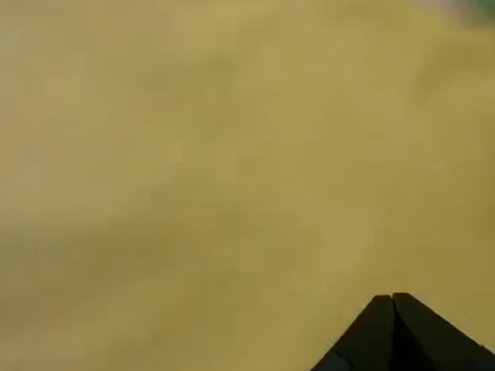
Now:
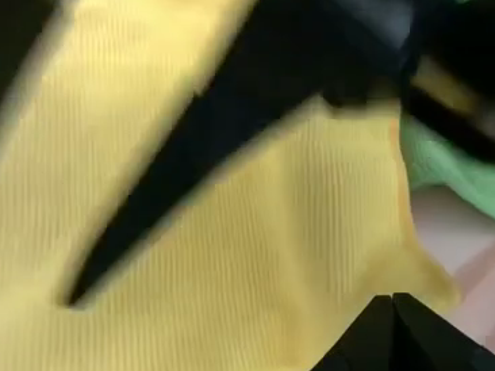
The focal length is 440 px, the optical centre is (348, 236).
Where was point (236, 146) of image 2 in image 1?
moved
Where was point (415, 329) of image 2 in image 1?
on the gripper
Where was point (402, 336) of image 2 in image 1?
on the gripper
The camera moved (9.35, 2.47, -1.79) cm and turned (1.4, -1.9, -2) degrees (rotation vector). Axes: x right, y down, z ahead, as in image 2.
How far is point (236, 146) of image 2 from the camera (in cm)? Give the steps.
In image 1: it moved, so can't triangulate
Depth by eye ≈ 9.8 cm
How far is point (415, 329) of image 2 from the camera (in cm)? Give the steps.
In image 1: it moves with the camera, so can't triangulate
Depth by eye ≈ 8.3 cm
